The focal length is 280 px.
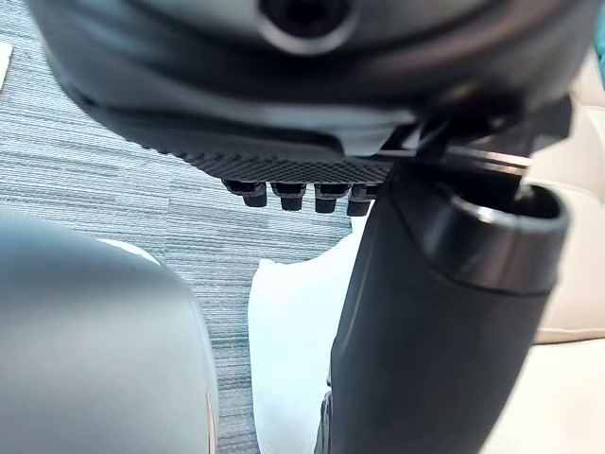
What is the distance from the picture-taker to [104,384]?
0.137 metres

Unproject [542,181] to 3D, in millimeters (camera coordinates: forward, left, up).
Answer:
(369, -301, 81)

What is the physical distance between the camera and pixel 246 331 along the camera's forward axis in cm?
58.2

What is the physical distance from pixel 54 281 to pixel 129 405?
2.92 inches

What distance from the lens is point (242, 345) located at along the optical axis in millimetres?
572

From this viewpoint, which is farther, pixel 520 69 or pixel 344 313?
pixel 344 313

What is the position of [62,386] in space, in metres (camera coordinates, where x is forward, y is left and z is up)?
(0.120, 0.109, -0.062)

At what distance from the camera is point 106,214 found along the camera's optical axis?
1.771 feet

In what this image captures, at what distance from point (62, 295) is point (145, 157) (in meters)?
0.545

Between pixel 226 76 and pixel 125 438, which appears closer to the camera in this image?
pixel 226 76

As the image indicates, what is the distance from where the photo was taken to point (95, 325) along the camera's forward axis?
14.7cm

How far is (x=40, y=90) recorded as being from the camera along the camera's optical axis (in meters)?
0.543

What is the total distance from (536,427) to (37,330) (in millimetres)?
443

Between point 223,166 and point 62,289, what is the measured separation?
130 millimetres

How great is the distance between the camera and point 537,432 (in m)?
0.305

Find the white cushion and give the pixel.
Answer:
(288,341)

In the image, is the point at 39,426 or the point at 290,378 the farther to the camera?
the point at 290,378

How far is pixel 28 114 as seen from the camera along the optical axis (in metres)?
0.526
